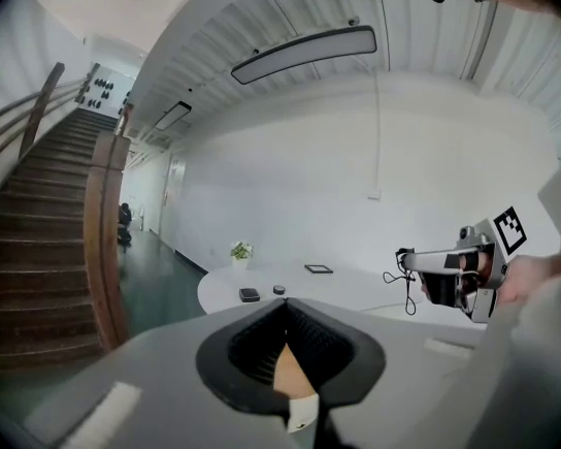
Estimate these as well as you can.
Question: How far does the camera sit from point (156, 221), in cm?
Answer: 337.4 centimeters.

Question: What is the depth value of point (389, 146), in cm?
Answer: 99.1 centimeters.

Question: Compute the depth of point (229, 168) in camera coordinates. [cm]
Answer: 190.8 centimeters.

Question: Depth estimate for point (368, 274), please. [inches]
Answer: 39.3 inches.

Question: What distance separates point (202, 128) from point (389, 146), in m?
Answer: 2.921 meters.

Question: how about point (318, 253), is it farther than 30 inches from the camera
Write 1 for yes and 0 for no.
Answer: 1

